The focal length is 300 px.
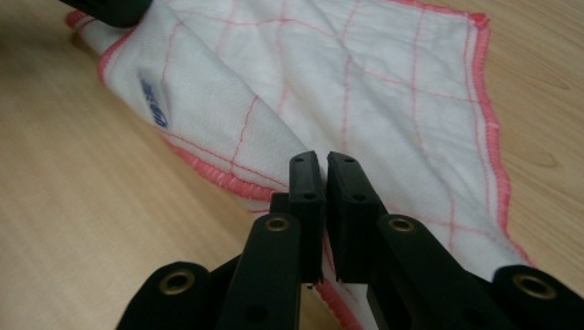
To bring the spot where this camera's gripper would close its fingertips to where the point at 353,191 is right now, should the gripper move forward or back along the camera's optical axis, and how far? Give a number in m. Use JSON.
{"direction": "back", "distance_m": 0.031}

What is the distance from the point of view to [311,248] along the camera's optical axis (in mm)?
79

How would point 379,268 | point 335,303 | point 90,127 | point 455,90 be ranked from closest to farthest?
1. point 379,268
2. point 335,303
3. point 90,127
4. point 455,90

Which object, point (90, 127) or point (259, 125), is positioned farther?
point (90, 127)

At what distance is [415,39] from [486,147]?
0.290ft

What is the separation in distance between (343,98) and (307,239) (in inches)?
3.28

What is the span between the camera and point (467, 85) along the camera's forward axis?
181mm

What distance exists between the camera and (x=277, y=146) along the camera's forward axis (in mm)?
120

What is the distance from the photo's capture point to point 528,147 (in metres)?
0.162

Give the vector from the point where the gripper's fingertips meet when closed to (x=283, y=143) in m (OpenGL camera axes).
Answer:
(-0.012, 0.017, -0.009)

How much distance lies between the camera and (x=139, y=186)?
0.138 metres

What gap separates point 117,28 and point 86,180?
0.282 ft

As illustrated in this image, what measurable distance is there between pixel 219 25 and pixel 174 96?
0.082 m

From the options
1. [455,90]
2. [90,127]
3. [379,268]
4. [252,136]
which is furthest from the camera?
[455,90]

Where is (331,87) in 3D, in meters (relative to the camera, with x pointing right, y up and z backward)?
(0.020, 0.038, -0.146)

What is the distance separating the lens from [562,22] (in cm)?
21.8

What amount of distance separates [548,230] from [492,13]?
0.167 metres

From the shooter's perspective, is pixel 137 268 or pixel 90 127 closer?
pixel 137 268

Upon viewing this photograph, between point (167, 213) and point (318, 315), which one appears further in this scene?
point (167, 213)

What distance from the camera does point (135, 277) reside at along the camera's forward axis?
120 mm

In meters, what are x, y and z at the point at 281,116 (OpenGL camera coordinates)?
(-0.005, 0.026, -0.156)

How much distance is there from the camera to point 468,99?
17.6 cm

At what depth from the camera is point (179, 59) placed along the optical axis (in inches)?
5.24

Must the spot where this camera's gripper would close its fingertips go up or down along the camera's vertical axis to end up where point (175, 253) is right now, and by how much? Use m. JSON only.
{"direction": "down", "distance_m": 0.029}

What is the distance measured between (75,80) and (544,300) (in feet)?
0.703

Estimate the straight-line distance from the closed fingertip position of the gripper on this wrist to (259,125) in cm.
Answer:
3.4

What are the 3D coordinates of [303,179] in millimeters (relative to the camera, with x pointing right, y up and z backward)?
(4, -4, -88)
